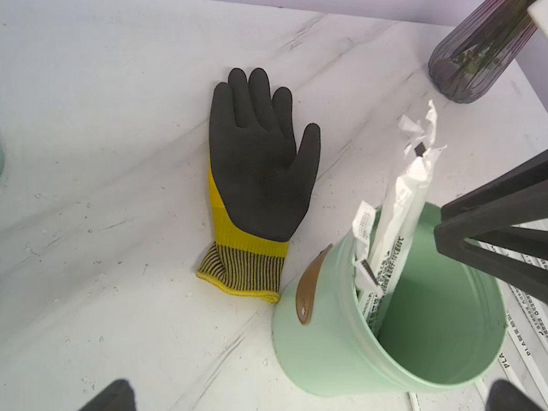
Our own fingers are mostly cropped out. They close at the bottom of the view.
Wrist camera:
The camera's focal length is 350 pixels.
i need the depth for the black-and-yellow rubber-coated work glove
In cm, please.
About 35.4 centimetres.
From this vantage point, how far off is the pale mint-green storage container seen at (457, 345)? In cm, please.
About 22.8 centimetres.
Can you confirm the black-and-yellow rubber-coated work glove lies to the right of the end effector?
No.
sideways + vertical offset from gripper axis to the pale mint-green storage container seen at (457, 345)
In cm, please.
9.2 centimetres to the right, then 9.3 centimetres down.
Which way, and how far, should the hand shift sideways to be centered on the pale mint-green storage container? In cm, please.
9.2 centimetres to the right.
